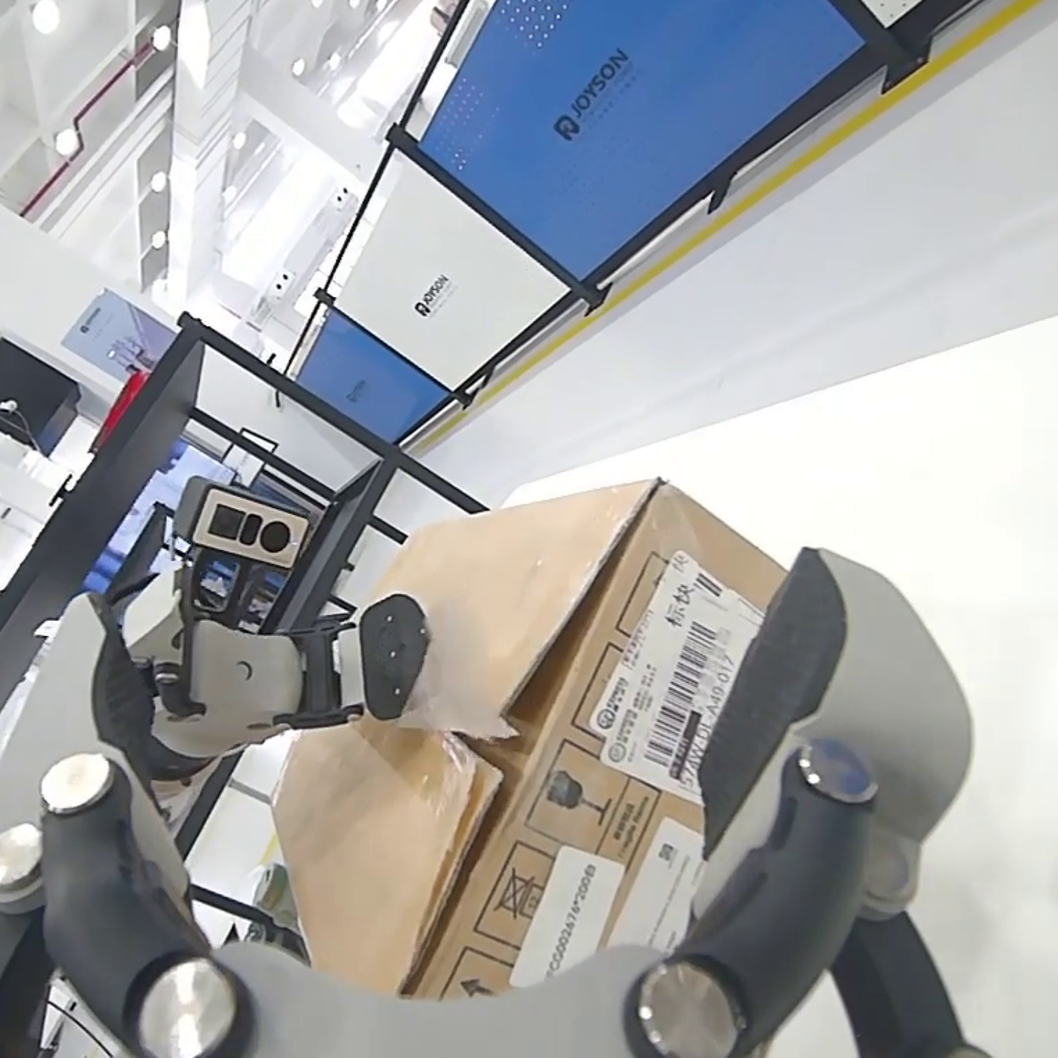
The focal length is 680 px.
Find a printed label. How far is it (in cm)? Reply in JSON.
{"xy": [678, 683], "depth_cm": 25.6}
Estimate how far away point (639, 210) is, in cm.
268.8
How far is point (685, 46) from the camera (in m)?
2.063
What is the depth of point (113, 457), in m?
0.870
